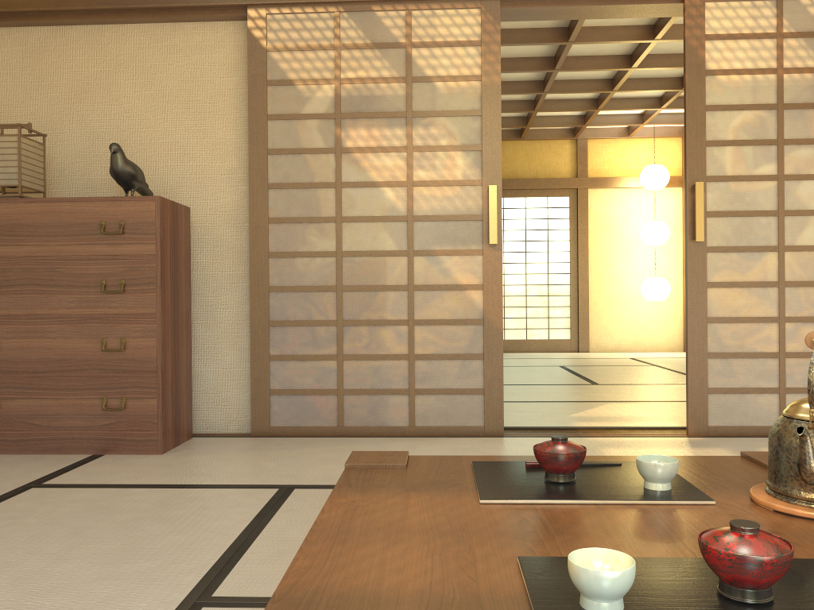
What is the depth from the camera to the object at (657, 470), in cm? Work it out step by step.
Opposite edges: (636, 464), (678, 464)
True size across the line of sight: about 7.8 cm
Size in the image = 678 - 636 = 42 px
Focal length: about 700 px
Distance = focal length * true size / size in the image = 700 * 7.8 / 42 = 130.0 cm
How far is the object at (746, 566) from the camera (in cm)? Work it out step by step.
Opposite edges: (700, 551), (793, 551)
True size across the line of sight: about 10.7 cm
Size in the image = 793 - 700 = 93 px
Distance = focal length * true size / size in the image = 700 * 10.7 / 93 = 80.5 cm
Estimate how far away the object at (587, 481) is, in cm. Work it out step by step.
Opposite edges: (476, 489), (702, 490)
True size across the line of sight: about 43.4 cm
Size in the image = sqrt((702 - 476)^2 + (490 - 489)^2) = 226 px
Distance = focal length * true size / size in the image = 700 * 43.4 / 226 = 134.4 cm
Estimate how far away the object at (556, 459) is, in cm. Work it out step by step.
Opposite edges: (534, 452), (586, 452)
True size across the line of sight: about 10.0 cm
Size in the image = 586 - 534 = 52 px
Distance = focal length * true size / size in the image = 700 * 10.0 / 52 = 134.6 cm
